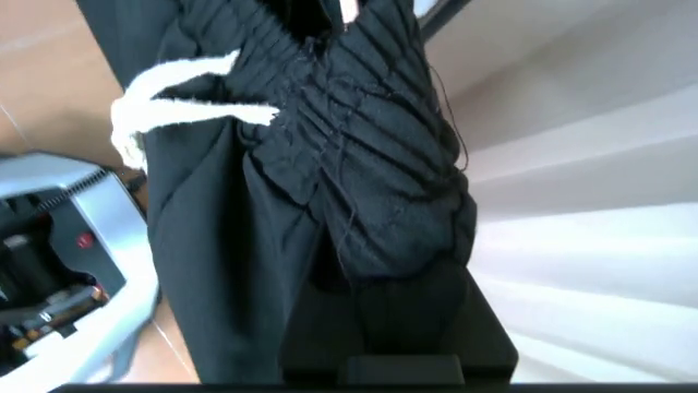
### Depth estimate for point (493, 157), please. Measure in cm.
Roughly 81.9 cm.

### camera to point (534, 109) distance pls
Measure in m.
Approximately 0.639 m.

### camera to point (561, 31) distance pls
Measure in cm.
I'd estimate 50.4 cm.

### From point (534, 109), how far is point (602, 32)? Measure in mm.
approx 188 mm

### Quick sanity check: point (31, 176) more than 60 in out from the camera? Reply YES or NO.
NO

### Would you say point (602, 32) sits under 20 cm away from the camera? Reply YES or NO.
NO

